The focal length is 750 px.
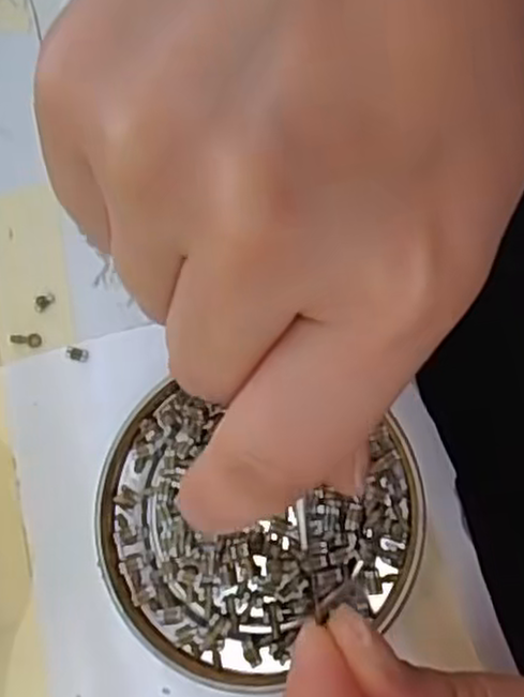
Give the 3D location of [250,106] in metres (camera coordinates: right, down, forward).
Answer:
(-0.001, -0.032, 0.095)

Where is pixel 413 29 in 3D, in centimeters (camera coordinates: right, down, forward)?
(2.1, -4.4, 9.7)

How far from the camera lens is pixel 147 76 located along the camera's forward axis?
99 millimetres

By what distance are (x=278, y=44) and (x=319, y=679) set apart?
9.7 centimetres

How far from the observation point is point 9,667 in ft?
0.650

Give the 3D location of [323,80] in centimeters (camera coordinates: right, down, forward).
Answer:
(0.8, -3.6, 9.5)

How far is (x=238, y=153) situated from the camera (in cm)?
9.5

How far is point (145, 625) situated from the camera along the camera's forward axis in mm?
191

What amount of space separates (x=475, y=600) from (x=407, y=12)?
15.3 cm

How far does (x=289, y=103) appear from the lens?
0.095 meters

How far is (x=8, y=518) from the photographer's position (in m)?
0.204

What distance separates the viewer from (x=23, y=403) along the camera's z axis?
211 millimetres

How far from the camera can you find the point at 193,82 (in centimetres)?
9.7

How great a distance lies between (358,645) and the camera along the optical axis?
5.11 inches

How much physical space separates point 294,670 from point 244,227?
75 millimetres
